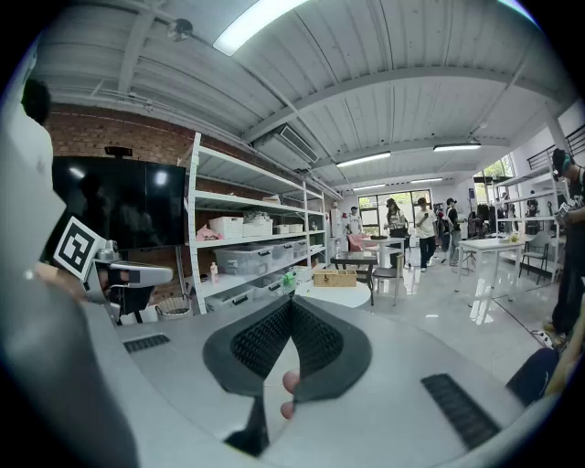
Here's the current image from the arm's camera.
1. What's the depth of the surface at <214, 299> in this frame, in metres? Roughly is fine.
1.3
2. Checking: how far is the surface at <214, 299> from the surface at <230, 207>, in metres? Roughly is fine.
1.1
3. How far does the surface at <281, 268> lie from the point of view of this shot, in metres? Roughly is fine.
2.1
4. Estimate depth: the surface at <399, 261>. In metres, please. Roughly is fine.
1.5
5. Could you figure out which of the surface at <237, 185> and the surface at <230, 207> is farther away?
surface at <237, 185>
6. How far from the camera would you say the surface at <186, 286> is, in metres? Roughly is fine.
1.3
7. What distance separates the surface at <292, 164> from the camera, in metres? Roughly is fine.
3.0
